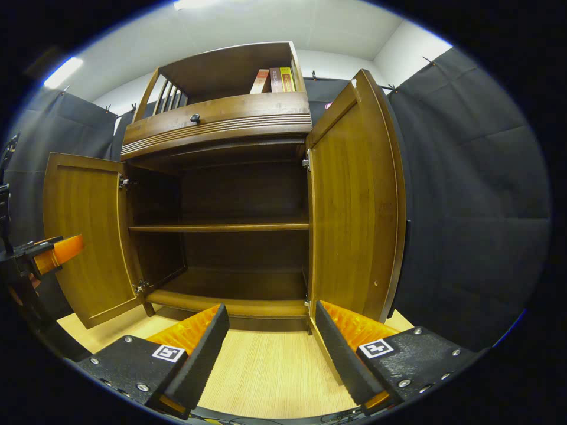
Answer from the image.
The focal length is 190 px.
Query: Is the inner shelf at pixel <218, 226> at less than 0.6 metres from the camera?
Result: Yes.
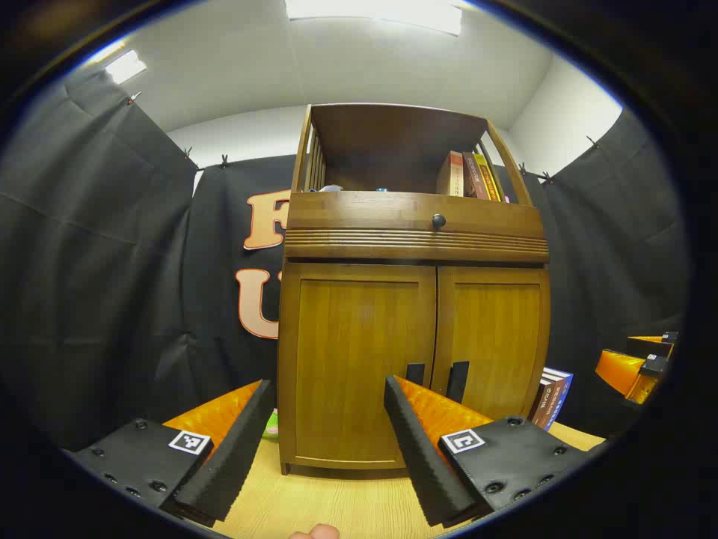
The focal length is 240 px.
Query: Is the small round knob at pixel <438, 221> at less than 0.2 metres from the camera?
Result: No.
